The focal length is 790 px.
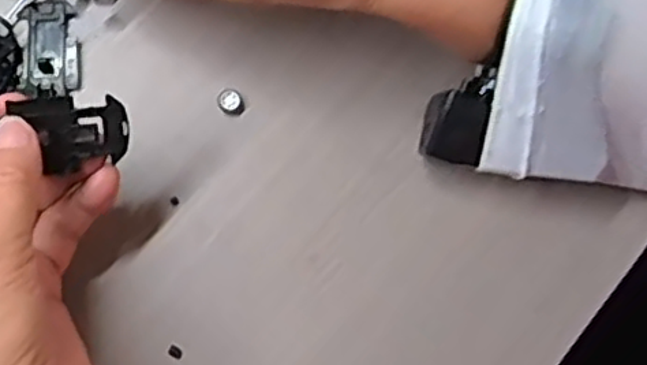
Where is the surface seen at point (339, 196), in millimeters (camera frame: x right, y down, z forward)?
(6, 6, 363)

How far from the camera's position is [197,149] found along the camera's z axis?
0.353m

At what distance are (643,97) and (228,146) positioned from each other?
0.553ft

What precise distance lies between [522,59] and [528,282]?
0.101 m

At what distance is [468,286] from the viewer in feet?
1.188

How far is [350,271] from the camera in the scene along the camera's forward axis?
0.355m

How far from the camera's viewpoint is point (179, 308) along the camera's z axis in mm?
335

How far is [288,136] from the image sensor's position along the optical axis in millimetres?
365

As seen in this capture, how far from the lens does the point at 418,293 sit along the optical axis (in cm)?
35.8

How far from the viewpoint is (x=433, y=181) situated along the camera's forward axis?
1.210 feet

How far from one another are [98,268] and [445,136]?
6.21 inches

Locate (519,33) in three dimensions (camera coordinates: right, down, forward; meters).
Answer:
(0.074, -0.058, 0.316)

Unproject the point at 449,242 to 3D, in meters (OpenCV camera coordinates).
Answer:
(0.054, 0.026, 0.365)

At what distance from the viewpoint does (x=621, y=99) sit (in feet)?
1.081

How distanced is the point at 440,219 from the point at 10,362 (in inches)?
7.75

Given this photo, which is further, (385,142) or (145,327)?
(385,142)

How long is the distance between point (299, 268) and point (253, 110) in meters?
0.074

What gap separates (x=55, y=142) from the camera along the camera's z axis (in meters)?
0.296

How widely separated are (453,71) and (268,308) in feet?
0.435
